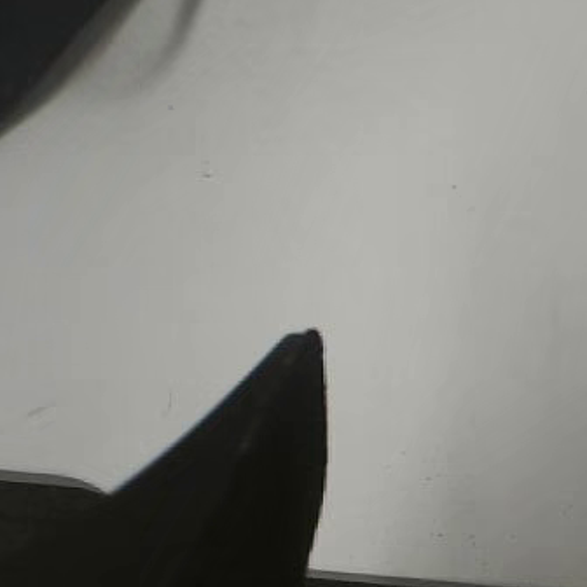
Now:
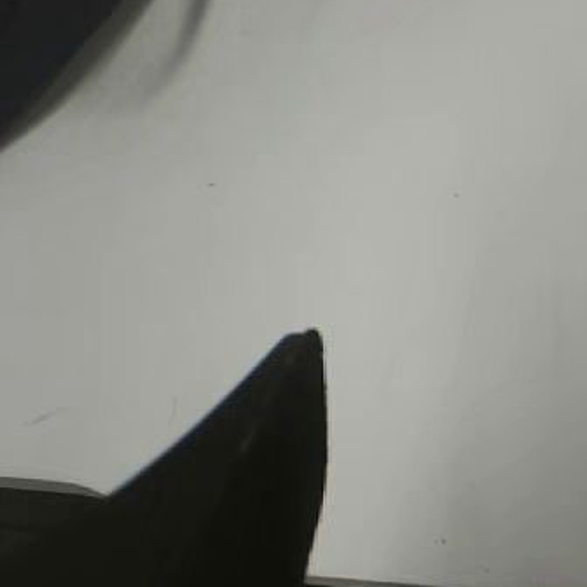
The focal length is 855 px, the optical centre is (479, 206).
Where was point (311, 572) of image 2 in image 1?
[311, 566]
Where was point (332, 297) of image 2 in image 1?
[330, 291]
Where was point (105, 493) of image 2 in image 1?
[106, 490]
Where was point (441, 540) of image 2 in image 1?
[439, 535]
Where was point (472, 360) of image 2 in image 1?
[470, 355]
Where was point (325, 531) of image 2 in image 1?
[324, 526]
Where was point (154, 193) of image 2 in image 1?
[151, 185]
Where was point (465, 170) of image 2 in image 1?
[463, 163]
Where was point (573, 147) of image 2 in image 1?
[572, 140]
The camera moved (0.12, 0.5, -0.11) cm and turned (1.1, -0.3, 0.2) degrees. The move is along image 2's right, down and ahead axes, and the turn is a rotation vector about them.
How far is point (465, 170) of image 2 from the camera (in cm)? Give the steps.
Match in image 1: (463, 163)
Lens distortion: small
Corrected for the turn = (463, 163) rotated by (-1.1, 0.3, -0.2) degrees = (467, 179)
Parallax in y = 179 - 170 = 9 px, too small to triangulate
Depth ≈ 41.6 cm
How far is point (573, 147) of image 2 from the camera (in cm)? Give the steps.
Match in image 1: (572, 140)
Lens distortion: small
Corrected for the turn = (572, 140) rotated by (-1.1, 0.3, -0.2) degrees = (576, 156)
Parallax in y = 156 - 147 = 9 px, too small to triangulate
Depth ≈ 42.5 cm
